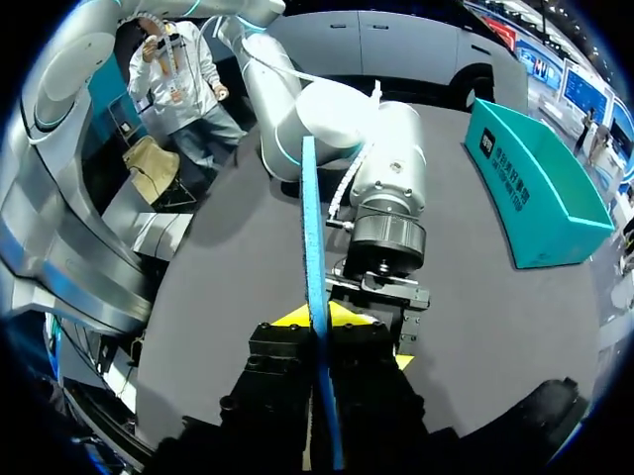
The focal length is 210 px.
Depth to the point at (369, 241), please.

Its depth is about 15.3 centimeters.

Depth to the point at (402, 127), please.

Its depth is about 24.9 centimeters.

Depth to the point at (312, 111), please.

Its depth is about 22.1 centimeters.

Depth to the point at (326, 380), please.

Its depth is about 8.8 centimeters.

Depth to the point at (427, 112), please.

Its depth is about 55.9 centimeters.

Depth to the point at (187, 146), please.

Its depth is about 110.7 centimeters.

